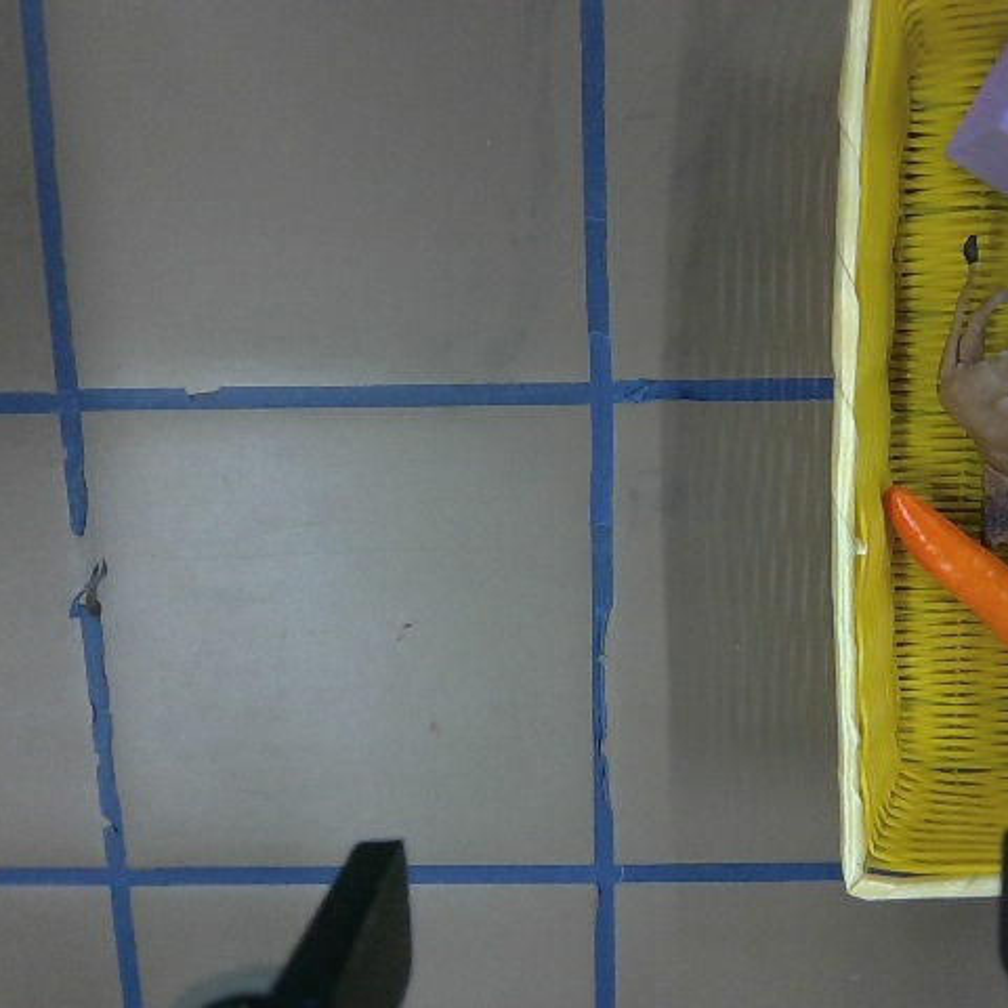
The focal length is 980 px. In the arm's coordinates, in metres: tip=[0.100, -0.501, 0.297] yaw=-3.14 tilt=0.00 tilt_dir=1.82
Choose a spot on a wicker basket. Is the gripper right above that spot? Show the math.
Wicker basket: pixel (960, 754)
Spot straight below the gripper: (656, 565)
Error right in the image ≈ 0.139 m
Error up in the image ≈ -0.090 m
Image right, in the arm's axes = (cos(yaw), sin(yaw)) = (cos(-3.14), sin(-3.14)) = (-1.000, -0.002)
Image up, in the arm's axes = (-sin(yaw), cos(yaw)) = (0.002, -1.000)
Move = error right × image right + error up × image up = 0.139 × (-1.000, -0.002) + (-0.090) × (0.002, -1.000) = (-0.139, 0.090) m
Goal = tip + move = (0.100, -0.501) + (-0.139, 0.090) = (-0.039, -0.411) m
Length of the move = √((-0.139)² + 0.090²) = 0.166 m
Lined up (within 0.02 m)? 0.166 ≥ 0.02, so no
